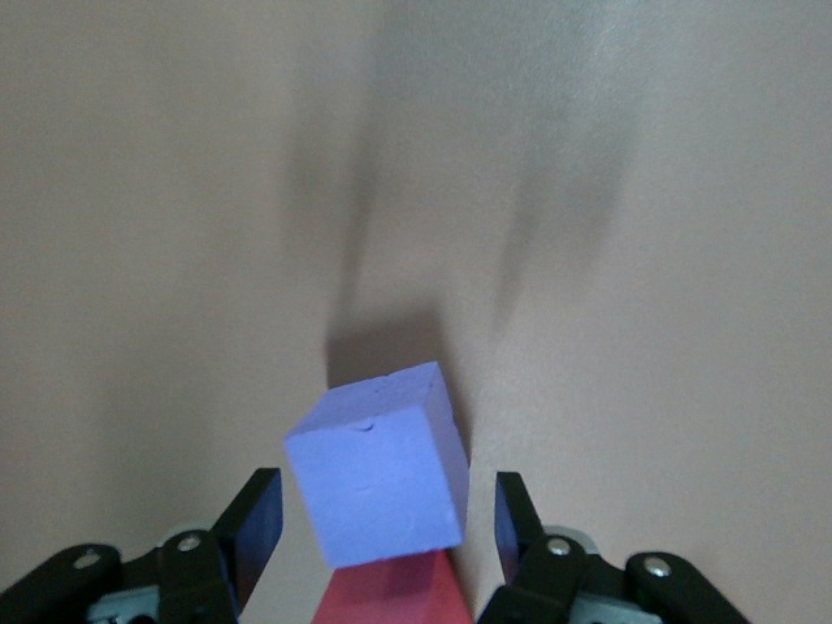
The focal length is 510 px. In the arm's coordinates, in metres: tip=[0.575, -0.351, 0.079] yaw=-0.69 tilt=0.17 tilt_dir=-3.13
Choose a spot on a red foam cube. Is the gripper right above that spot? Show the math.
Red foam cube: at (390, 592)
Going straight down, the gripper lands at: (401, 468)
Offset right in the picture ≈ -0.013 m
Offset up in the picture ≈ -0.080 m
Picture right, in the arm's axes = (cos(yaw), sin(yaw)) = (cos(-0.69), sin(-0.69)) = (0.771, -0.637)
Picture up, in the arm's axes = (-sin(yaw), cos(yaw)) = (0.637, 0.771)
Move = offset right · picture right + offset up · picture up = -0.013 · (0.771, -0.637) + (-0.080) · (0.637, 0.771) = (-0.061, -0.053) m
Target = tip + move = (0.575, -0.351) + (-0.061, -0.053) = (0.514, -0.404) m
Distance to move = √((-0.061)² + (-0.053)²) = 0.081 m
Lined up (within 0.02 m)? 0.081 ≥ 0.02, so no
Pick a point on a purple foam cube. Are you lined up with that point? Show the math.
Purple foam cube: at (380, 473)
Going straight down, the gripper lands at: (401, 468)
Offset right in the picture ≈ -0.008 m
Offset up in the picture ≈ -0.003 m
Picture right, in the arm's axes = (cos(yaw), sin(yaw)) = (cos(-0.69), sin(-0.69)) = (0.771, -0.637)
Picture up, in the arm's axes = (-sin(yaw), cos(yaw)) = (0.637, 0.771)
Move = offset right · picture right + offset up · picture up = -0.008 · (0.771, -0.637) + (-0.003) · (0.637, 0.771) = (-0.008, 0.003) m
Target = tip + move = (0.575, -0.351) + (-0.008, 0.003) = (0.567, -0.348) m
Distance to move = √((-0.008)² + 0.003²) = 0.009 m
Lined up (within 0.02 m)? 0.009 < 0.02, so yes
